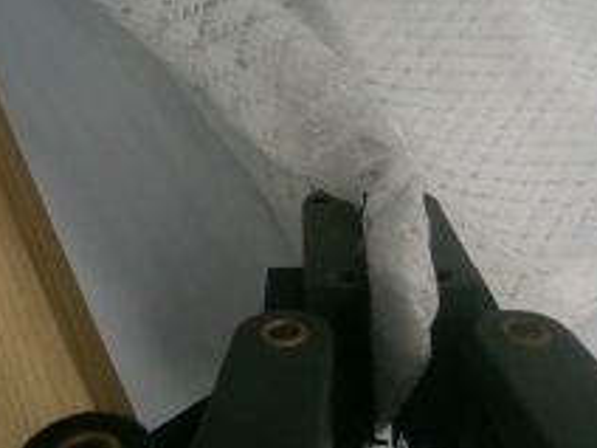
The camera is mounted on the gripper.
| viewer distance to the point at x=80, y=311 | 0.15 metres |
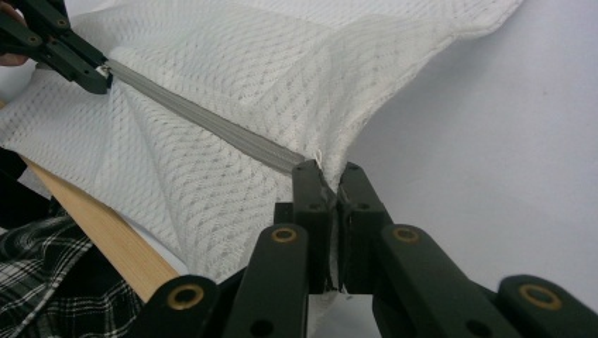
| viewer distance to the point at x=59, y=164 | 0.25 metres |
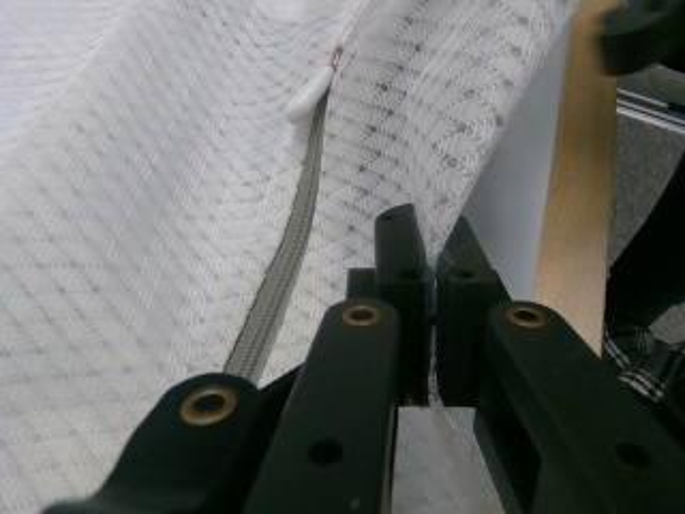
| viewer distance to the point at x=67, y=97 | 0.15 metres |
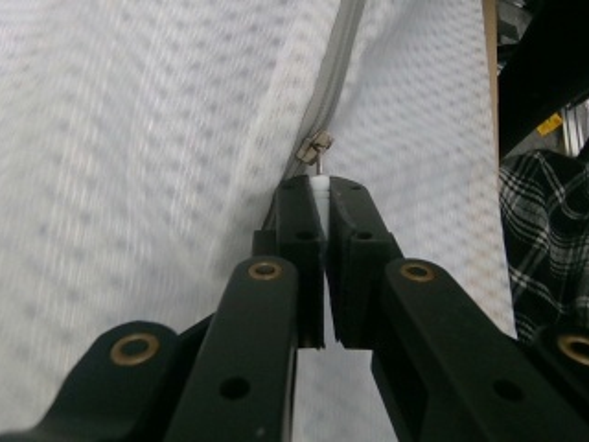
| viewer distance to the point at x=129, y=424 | 0.05 metres |
